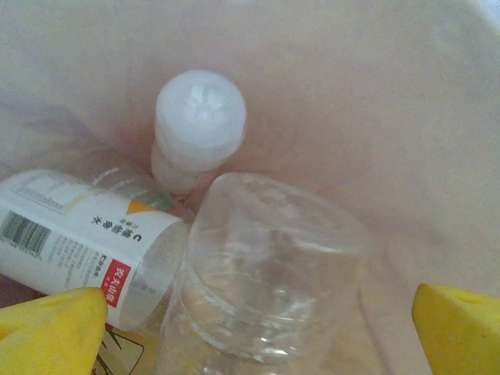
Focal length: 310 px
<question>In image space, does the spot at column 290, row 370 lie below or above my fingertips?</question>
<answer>Below</answer>
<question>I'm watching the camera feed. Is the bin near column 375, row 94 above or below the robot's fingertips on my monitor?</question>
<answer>Above</answer>
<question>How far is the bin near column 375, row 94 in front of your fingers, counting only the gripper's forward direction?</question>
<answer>About 0.088 meters</answer>
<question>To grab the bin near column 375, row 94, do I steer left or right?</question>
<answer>Right</answer>
